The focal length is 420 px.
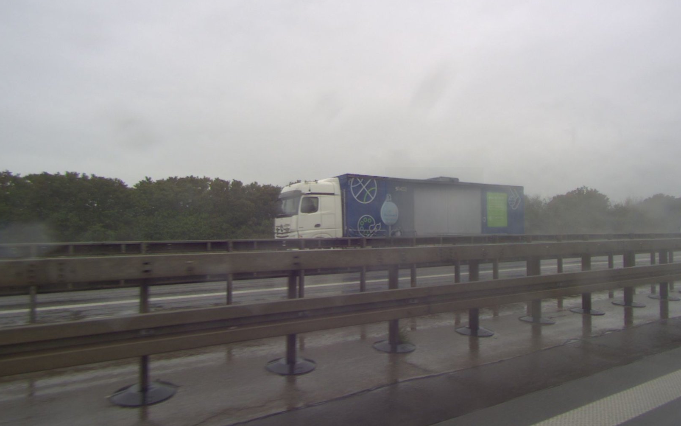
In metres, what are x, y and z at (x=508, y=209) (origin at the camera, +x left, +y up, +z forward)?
(-10.67, 0.19, 26.65)

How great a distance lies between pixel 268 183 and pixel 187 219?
7545 mm

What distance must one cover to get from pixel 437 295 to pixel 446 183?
19.9 m

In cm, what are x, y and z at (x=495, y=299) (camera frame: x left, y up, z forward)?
(-191, -103, 516)

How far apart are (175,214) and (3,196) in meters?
9.11

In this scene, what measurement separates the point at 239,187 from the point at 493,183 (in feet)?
55.3

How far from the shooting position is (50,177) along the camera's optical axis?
75.4 feet

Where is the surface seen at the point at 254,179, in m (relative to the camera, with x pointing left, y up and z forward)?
(6.34, 2.35, 30.52)

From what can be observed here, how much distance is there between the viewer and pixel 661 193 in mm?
62273

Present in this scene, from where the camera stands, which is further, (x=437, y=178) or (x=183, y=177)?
(x=183, y=177)

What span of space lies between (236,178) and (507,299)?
2646cm

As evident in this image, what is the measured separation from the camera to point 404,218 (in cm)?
2210

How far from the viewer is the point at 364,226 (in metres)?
20.9

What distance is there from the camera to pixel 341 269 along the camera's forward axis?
4.31 metres

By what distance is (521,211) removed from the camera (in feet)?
89.9

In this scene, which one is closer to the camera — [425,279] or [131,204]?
[425,279]

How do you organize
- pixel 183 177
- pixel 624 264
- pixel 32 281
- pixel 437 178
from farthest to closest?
pixel 183 177
pixel 437 178
pixel 624 264
pixel 32 281

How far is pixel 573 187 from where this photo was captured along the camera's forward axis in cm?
5275

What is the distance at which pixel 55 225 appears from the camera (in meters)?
22.7

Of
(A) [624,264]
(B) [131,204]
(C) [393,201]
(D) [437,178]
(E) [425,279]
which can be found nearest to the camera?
(E) [425,279]

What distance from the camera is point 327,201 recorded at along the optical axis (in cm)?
1990

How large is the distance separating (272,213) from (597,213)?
43557mm

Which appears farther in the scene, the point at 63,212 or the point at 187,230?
the point at 187,230
